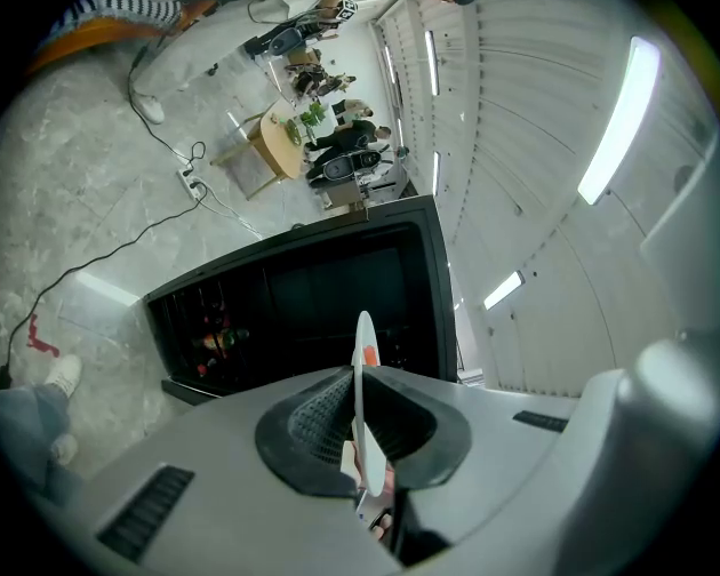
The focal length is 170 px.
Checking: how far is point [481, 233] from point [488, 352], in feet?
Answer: approx. 8.3 ft
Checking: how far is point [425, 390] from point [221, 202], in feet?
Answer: approx. 4.5 ft
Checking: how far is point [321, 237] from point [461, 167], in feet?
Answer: approx. 12.5 ft
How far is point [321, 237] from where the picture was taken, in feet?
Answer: approx. 0.8 ft
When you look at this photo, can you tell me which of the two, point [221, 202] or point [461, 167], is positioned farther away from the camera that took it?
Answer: point [461, 167]
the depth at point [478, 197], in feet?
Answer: approx. 8.2 ft
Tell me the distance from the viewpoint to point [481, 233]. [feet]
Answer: approx. 9.0 ft
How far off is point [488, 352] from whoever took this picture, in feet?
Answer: approx. 10.5 ft
